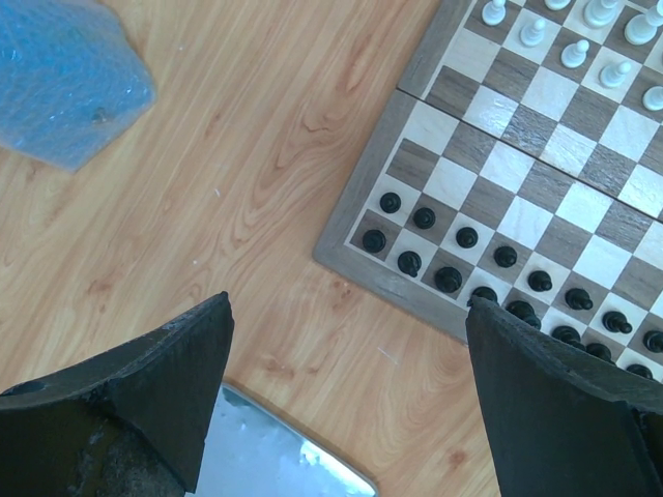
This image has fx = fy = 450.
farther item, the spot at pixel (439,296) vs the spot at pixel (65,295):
the spot at pixel (65,295)
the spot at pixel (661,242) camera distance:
0.302 m
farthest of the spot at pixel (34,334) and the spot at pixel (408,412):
the spot at pixel (34,334)
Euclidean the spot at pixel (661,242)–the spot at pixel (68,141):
0.455 m
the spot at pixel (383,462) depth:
0.380 m
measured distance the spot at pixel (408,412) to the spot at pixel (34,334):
0.357 m
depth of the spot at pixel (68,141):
0.368 m
